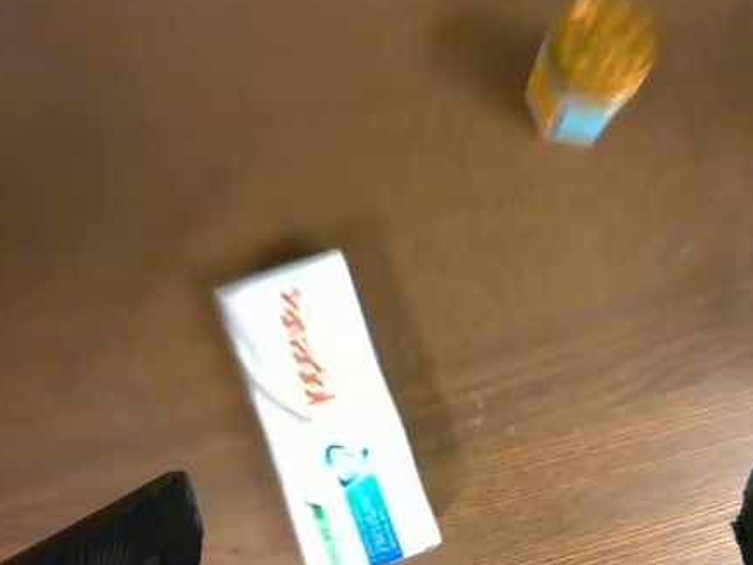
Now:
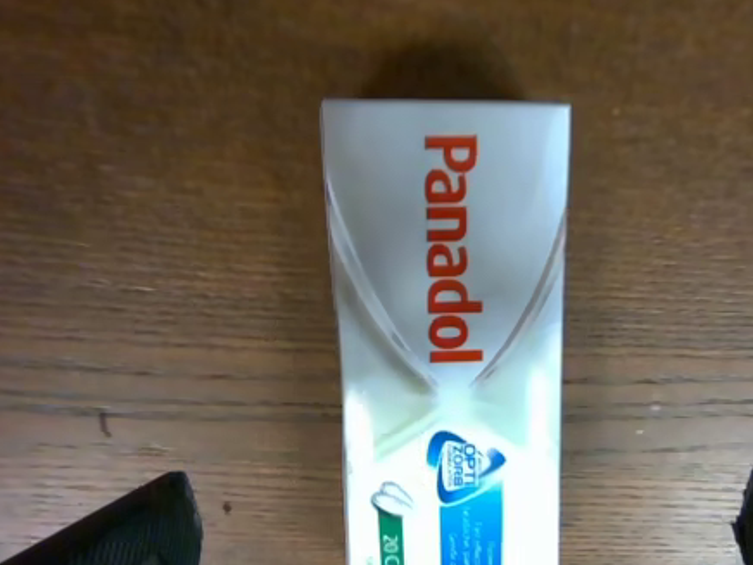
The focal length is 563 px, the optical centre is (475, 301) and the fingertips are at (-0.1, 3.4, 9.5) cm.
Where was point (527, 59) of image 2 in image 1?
[326, 229]
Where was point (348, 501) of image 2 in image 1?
[288, 505]
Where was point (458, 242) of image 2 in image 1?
[306, 342]
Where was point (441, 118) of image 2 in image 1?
[278, 282]
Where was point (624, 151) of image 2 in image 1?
[402, 261]
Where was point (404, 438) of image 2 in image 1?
[309, 455]
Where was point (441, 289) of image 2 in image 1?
[303, 367]
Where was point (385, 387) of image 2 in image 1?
[289, 429]
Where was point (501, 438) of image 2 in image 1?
[362, 438]
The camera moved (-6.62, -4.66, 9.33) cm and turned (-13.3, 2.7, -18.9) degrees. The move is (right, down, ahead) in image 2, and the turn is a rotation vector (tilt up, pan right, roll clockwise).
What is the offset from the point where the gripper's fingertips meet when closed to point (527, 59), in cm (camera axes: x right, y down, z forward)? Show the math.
Match in image 1: (326, 229)
Lens distortion: small
Corrected for the turn = (326, 229) rotated by (13.3, -2.7, 18.9) degrees = (343, 36)
Disparity in x = 343 - 527 = -184 px
Pixels from centre = 343 - 475 = -132 px
Depth = (focal length * move right - pixels from centre * move ahead) / disparity = (563 * (-6.62) - (-132) * 9.33) / (-184) = (-3727.06 - (-1231.56)) / (-184) = -2495.5 / (-184) = 13.6 cm
Right of the camera = (x - centre x) * depth / focal length = (527 - 475) * 13.6 / 563 = 1.3 cm
Down from the camera = (y - centre y) * depth / focal length = (59 - 301) * 13.6 / 563 = -5.8 cm
From the fingertips = (right, down, depth) - fingertips = (1.3, -5.8, 13.6) - (-0.1, 3.4, 9.5) = (1.4, -9.2, 4.1) cm
Between the fingers? no
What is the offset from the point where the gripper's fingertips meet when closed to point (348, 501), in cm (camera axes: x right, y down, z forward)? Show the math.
Match in image 1: (288, 505)
Lens distortion: small
Corrected for the turn = (288, 505) rotated by (13.3, -2.7, 18.9) degrees = (233, 298)
Disparity in y = 298 - 501 = -203 px
Pixels from centre = 298 - 301 = -3 px
Depth = (focal length * move down - pixels from centre * move ahead) / disparity = (563 * (-4.66) - (-3) * 9.33) / (-203) = (-2623.58 - (-27.99)) / (-203) = -2595.59 / (-203) = 12.8 cm
Right of the camera = (x - centre x) * depth / focal length = (348 - 475) * 12.8 / 563 = -2.9 cm
Down from the camera = (y - centre y) * depth / focal length = (501 - 301) * 12.8 / 563 = 4.5 cm
From the fingertips = (right, down, depth) - fingertips = (-2.9, 4.5, 12.8) - (-0.1, 3.4, 9.5) = (-2.8, 1.1, 3.3) cm
Between the fingers? no
